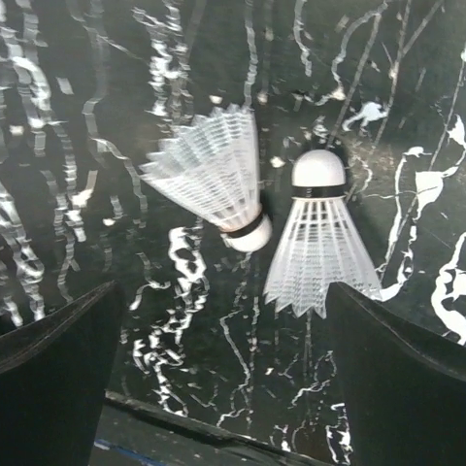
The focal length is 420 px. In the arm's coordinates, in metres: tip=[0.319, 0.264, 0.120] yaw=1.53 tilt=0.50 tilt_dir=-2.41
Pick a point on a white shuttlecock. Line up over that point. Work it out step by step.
White shuttlecock: pixel (209, 189)
Going straight down, the gripper lands at: (295, 183)
Offset right in the image ≈ -0.035 m
Offset up in the image ≈ 0.007 m
Image right, in the arm's axes = (cos(yaw), sin(yaw)) = (cos(1.53), sin(1.53)) = (0.041, 0.999)
Image up, in the arm's axes = (-sin(yaw), cos(yaw)) = (-0.999, 0.041)
Move = offset right * image right + offset up * image up = -0.035 * (0.041, 0.999) + 0.007 * (-0.999, 0.041) = (-0.008, -0.035) m
New position = tip + move = (0.319, 0.264) + (-0.008, -0.035) = (0.311, 0.229) m
Distance to move = sqrt((-0.008)^2 + (-0.035)^2) = 0.036 m
Lined up already (within 0.02 m)? 0.036 >= 0.02, so no
